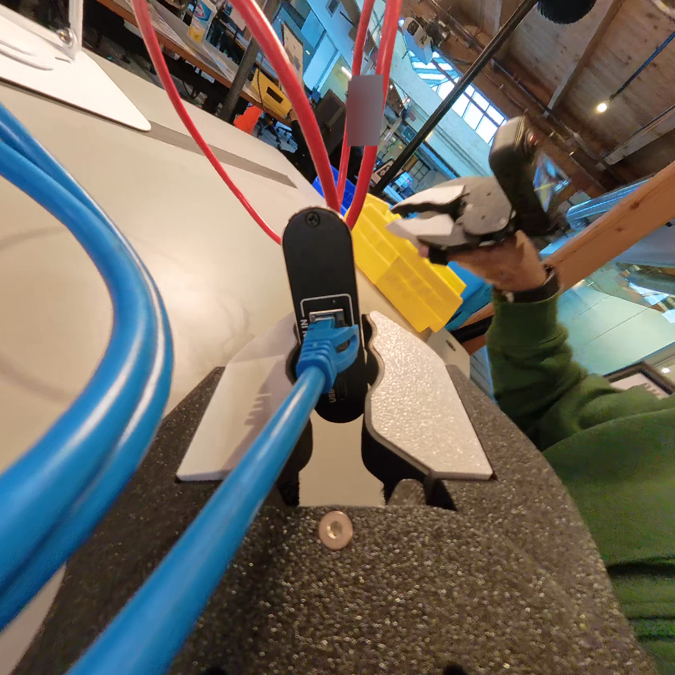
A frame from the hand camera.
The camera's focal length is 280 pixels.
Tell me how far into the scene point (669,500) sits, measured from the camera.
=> 226 millimeters.
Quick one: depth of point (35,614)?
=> 94 millimeters.
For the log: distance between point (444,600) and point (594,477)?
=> 344 millimeters.
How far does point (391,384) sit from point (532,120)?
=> 7033 millimeters.
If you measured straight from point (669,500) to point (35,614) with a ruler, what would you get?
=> 391 millimeters.
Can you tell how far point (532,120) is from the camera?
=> 4942 millimeters.
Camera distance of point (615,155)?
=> 4083 millimeters.
